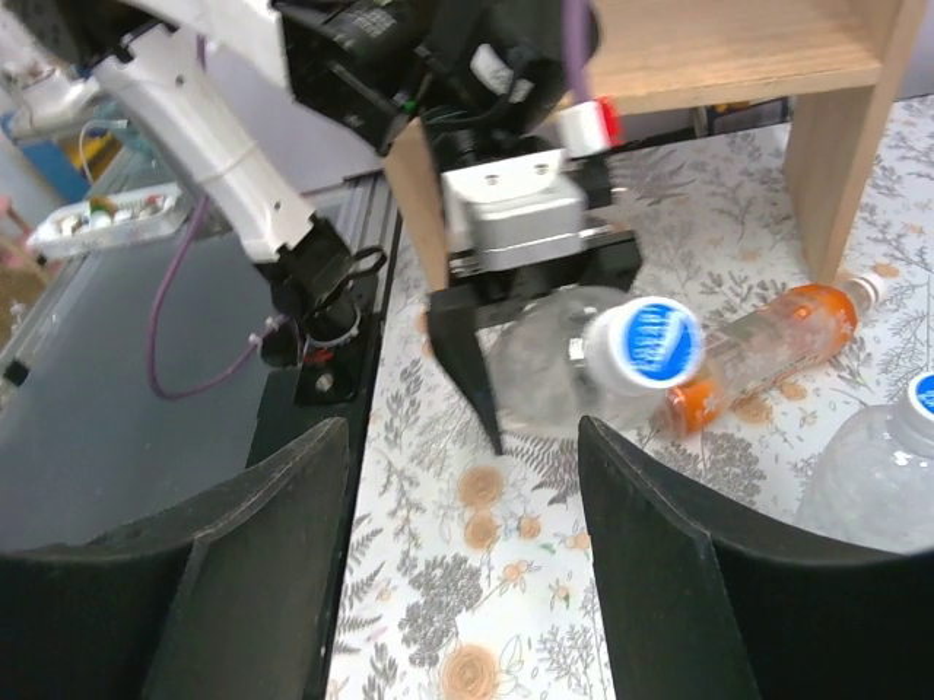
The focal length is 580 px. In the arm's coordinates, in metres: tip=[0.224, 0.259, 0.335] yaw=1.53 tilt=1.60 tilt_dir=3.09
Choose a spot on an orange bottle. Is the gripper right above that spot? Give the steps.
Orange bottle: pixel (799, 328)
Going straight down, the gripper lands at: (571, 694)
Error right in the picture ≈ 0.212 m
Error up in the picture ≈ 0.234 m
Picture right, in the arm's axes = (cos(yaw), sin(yaw)) = (cos(1.53), sin(1.53)) = (0.041, 0.999)
Picture up, in the arm's axes = (-sin(yaw), cos(yaw)) = (-0.999, 0.041)
Move = error right × picture right + error up × picture up = 0.212 × (0.041, 0.999) + 0.234 × (-0.999, 0.041) = (-0.225, 0.221) m
New position = tip + move = (0.224, 0.259) + (-0.225, 0.221) = (-0.001, 0.480) m
Distance to move = √((-0.225)² + 0.221²) = 0.315 m
Lined up (within 0.02 m)? 0.315 ≥ 0.02, so no
